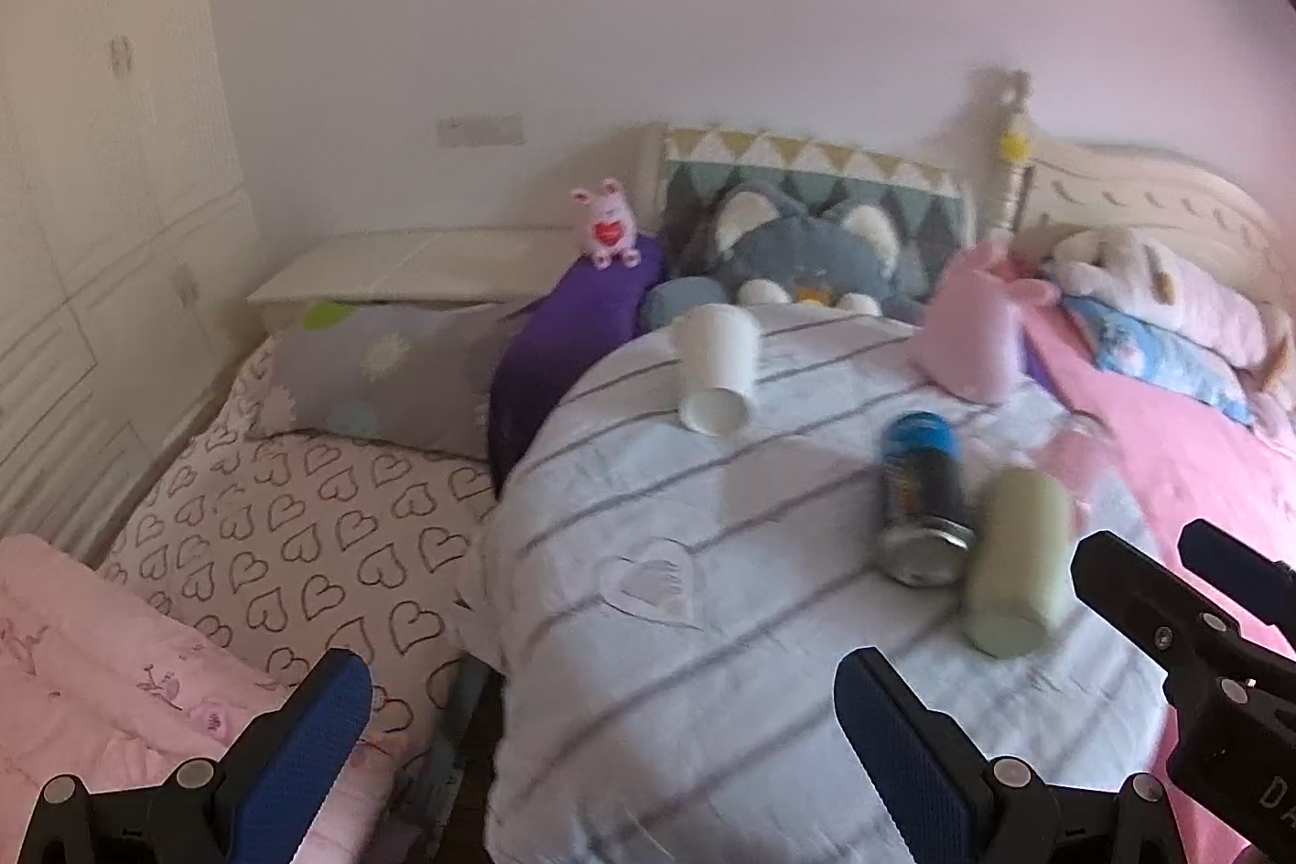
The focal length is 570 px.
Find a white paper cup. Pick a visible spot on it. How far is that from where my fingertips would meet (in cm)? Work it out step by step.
Where the fingertips would meet: at (597, 638), depth ~ 13.1 cm
White paper cup: at (715, 341), depth ~ 41.5 cm
Ahead = object depth - fingertip depth = 41.5 - 13.1 = 28.4 cm
Right of the fingertips ~ 8.9 cm
Down from the fingertips ~ -14.9 cm
Distance = sqrt(ahead**2 + right**2 + down**2) = sqrt(28.4**2 + 8.9**2 + (-14.9)**2) = 33.3 cm
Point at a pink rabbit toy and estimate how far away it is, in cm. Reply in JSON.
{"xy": [609, 233], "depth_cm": 95.4}
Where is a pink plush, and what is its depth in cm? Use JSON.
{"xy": [969, 345], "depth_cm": 42.4}
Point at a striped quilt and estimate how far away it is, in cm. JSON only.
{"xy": [669, 593], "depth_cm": 32.5}
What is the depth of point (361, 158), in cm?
135.7
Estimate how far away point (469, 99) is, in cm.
117.8
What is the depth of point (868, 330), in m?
0.537
